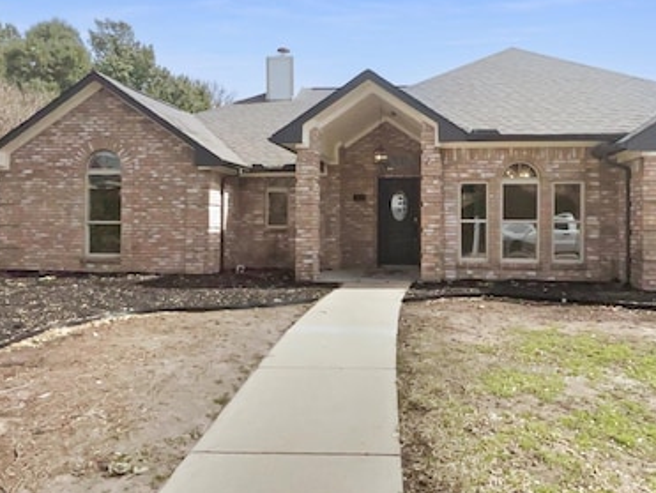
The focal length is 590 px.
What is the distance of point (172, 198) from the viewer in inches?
566

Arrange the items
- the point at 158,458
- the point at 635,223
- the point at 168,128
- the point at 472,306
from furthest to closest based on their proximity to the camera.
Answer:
1. the point at 168,128
2. the point at 635,223
3. the point at 472,306
4. the point at 158,458

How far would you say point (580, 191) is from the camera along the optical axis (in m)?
12.2

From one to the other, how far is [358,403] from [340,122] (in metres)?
9.32

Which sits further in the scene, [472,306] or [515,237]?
[515,237]

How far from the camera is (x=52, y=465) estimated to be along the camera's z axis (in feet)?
12.6

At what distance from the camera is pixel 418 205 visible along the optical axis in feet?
48.5

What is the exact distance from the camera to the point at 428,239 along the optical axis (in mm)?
12075

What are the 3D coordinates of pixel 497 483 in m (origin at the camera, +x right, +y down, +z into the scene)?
(0.96, 1.34, 3.24)

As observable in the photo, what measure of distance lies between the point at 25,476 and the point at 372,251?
1172 centimetres

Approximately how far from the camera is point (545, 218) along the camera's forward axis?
12.3 meters

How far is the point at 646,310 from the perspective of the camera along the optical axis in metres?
8.98

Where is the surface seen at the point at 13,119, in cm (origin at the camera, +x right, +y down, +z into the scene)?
(-1395, -565, 2839)

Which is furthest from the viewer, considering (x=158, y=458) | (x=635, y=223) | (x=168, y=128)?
(x=168, y=128)

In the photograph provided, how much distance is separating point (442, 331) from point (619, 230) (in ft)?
21.6

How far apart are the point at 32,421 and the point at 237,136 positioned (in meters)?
13.3

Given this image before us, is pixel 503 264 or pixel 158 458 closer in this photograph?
pixel 158 458

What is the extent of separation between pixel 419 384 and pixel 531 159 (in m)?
8.49

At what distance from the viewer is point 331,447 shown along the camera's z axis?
3846 mm

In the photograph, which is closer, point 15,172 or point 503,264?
point 503,264

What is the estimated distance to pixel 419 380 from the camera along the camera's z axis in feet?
17.4

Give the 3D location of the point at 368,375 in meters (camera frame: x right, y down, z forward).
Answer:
(0.39, 1.20, 5.43)

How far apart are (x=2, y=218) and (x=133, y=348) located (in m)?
10.3
